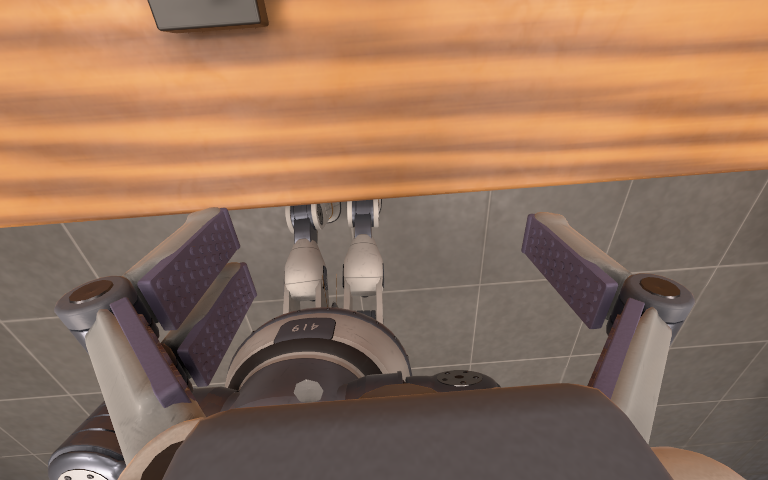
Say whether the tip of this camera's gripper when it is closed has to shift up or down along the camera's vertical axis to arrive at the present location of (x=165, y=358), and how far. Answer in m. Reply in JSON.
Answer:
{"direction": "down", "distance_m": 0.022}

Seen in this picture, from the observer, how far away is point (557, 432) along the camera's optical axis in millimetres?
19

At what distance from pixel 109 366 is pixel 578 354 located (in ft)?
7.40

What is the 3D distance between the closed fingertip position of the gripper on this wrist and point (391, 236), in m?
1.25

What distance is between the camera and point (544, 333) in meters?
1.74

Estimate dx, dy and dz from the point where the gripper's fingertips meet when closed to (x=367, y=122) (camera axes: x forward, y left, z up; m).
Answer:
(0.203, 0.018, 0.129)

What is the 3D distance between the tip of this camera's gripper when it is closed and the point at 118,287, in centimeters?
8.7

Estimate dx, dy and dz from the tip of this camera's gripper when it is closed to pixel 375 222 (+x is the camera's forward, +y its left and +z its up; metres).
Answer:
(0.731, 0.024, 0.050)

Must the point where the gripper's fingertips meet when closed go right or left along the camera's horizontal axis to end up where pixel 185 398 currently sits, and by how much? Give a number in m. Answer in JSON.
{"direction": "left", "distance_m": 0.035}

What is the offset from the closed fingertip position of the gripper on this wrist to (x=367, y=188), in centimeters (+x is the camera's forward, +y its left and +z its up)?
(24.1, 2.0, 6.4)

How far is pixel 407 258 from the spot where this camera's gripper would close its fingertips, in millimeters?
1323

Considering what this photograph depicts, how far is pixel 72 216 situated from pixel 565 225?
20.43 inches

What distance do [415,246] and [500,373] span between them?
43.08 inches

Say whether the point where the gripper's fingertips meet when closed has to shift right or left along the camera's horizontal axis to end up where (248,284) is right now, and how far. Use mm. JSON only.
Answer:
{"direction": "left", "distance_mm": 59}

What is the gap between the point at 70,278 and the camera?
1428mm

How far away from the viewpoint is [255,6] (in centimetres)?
26.0

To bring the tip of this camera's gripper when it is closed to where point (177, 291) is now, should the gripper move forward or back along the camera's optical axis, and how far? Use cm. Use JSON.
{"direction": "back", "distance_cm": 4.3}

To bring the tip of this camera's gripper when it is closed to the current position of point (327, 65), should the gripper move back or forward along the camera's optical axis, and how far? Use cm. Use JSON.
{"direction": "forward", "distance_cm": 17.4}

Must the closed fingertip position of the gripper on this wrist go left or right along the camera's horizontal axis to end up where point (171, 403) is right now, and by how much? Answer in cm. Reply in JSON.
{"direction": "left", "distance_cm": 3.7}

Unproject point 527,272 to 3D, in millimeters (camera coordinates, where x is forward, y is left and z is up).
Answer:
(1519, -707, -160)
